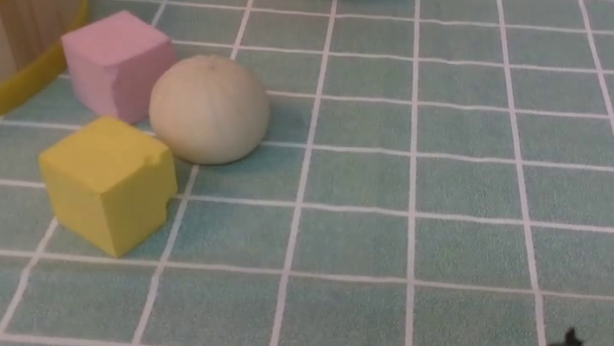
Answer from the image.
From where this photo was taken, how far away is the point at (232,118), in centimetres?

33.8

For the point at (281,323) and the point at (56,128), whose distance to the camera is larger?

point at (56,128)

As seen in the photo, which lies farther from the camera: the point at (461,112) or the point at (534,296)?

point at (461,112)

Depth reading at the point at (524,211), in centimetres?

33.2

